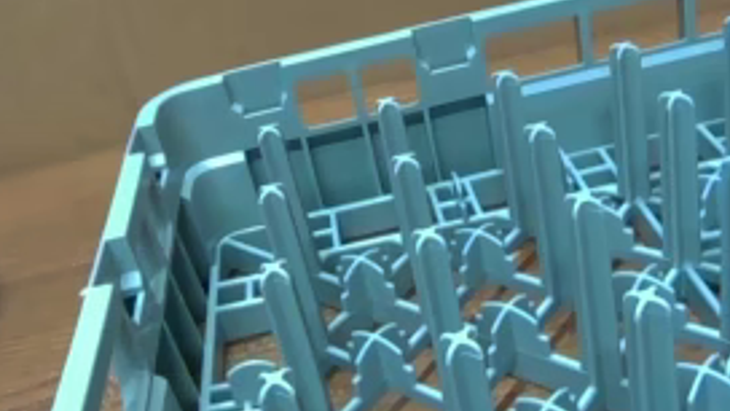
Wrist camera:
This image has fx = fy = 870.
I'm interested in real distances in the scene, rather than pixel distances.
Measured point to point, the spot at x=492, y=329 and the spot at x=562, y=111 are 13.6 centimetres apart.
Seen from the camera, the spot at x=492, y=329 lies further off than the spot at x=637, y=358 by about 10.5 centimetres.
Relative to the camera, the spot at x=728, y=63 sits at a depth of 39.3 centimetres.
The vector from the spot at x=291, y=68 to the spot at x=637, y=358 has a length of 23.3 centimetres.
